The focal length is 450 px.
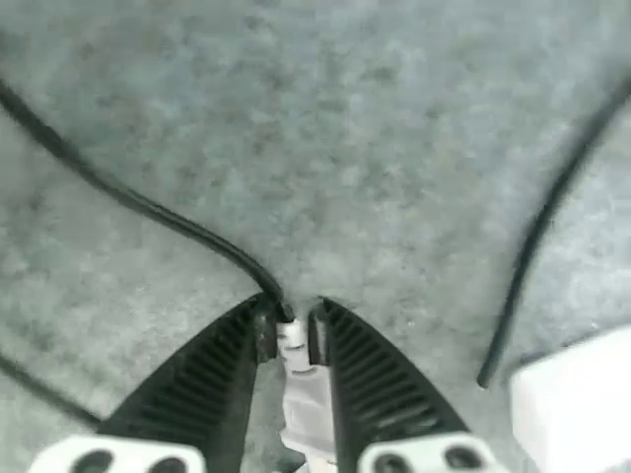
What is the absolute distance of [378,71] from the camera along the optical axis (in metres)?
0.126

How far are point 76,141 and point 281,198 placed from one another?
0.055 m

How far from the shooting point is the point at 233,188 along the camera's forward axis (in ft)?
0.415

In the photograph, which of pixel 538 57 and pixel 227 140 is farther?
pixel 538 57

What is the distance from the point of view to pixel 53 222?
0.116m

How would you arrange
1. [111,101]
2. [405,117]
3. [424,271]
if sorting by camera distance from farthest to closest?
[424,271] > [405,117] > [111,101]

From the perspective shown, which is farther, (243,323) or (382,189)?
(382,189)

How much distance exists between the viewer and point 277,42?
0.115 meters

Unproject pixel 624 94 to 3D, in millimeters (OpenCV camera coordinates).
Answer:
(110, -48, 156)

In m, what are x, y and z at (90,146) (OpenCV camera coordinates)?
(-0.054, -0.021, 0.111)

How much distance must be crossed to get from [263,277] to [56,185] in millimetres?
61

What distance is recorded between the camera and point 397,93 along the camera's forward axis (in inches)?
5.13

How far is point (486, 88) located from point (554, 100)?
0.028 meters

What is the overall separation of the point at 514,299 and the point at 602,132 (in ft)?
0.228

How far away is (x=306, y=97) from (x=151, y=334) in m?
0.085

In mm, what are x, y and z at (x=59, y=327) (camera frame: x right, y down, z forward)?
(-71, 27, 128)

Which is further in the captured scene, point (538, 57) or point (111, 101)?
point (538, 57)

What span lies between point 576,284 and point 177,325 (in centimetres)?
15.9

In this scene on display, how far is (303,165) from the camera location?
0.130m

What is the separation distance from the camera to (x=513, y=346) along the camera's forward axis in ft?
0.626

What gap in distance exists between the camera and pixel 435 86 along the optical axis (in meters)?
0.133

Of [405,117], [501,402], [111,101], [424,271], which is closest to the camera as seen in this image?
[111,101]

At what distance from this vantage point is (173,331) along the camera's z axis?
0.457ft
